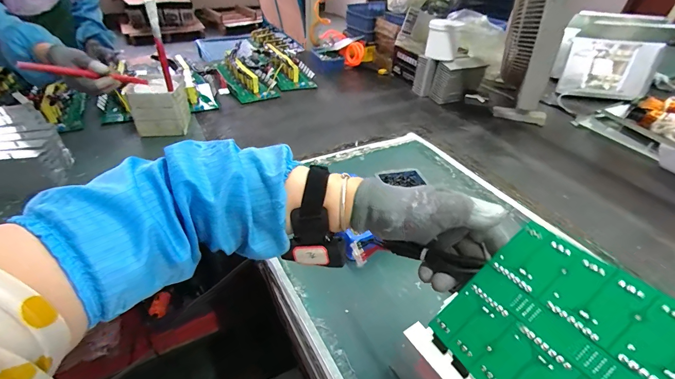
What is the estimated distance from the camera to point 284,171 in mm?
299

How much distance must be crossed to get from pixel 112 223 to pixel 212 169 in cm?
8.7

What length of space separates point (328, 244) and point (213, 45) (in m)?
2.169

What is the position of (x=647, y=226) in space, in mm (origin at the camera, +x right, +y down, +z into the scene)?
(622, 75, 653)

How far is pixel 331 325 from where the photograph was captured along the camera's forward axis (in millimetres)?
439

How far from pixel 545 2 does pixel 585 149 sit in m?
0.406

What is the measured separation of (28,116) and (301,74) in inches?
27.24

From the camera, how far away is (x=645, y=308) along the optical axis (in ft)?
0.670

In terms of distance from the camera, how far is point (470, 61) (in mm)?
1010

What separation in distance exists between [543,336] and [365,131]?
71.5 cm

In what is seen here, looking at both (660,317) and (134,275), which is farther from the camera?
(134,275)

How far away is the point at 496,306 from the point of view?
0.251 m

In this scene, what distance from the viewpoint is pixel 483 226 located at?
0.274 metres

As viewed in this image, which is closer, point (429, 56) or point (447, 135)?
point (447, 135)

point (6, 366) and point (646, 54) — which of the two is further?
point (646, 54)

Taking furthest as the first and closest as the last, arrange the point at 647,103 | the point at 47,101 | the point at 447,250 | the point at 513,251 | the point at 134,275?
the point at 647,103 > the point at 47,101 > the point at 447,250 > the point at 513,251 > the point at 134,275

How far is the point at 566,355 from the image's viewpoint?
0.212m

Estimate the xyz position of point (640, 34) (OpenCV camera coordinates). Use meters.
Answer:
(1.022, -0.523, 1.099)

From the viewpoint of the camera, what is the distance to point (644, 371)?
18.9cm

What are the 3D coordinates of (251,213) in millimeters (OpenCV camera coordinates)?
(-79, 23, 299)

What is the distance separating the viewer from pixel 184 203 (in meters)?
0.277

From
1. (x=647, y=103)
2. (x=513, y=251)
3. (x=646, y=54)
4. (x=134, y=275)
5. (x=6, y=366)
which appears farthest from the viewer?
(x=646, y=54)

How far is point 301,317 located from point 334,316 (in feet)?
0.149
